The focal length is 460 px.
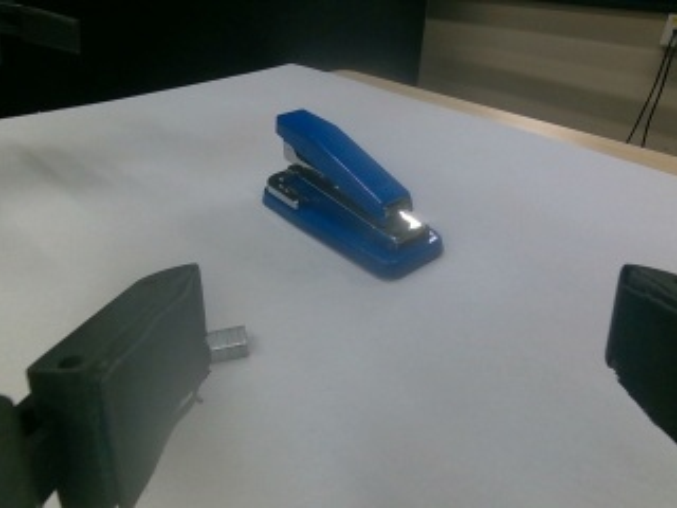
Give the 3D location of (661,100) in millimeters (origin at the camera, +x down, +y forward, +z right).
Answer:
(-420, 1201, 882)

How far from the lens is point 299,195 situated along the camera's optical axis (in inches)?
11.89

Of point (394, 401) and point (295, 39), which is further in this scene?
point (295, 39)

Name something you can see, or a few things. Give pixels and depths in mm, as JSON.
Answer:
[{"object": "staple block", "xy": [229, 341], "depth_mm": 214}, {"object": "stapler", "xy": [350, 193], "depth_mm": 270}]

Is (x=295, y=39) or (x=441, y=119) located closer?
(x=441, y=119)

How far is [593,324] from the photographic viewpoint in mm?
215

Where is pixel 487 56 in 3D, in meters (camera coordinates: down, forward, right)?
(-0.654, 1.490, 0.494)

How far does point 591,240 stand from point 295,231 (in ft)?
0.605

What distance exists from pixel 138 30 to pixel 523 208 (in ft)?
2.495

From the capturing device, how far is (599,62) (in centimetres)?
126.9

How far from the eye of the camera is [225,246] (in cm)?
28.5

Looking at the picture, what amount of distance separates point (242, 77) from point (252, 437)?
548mm

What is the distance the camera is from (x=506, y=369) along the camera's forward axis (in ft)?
0.642

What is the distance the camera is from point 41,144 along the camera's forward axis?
0.436m

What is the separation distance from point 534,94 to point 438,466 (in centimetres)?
152.1

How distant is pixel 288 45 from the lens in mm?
1025

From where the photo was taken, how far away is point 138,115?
50.2cm
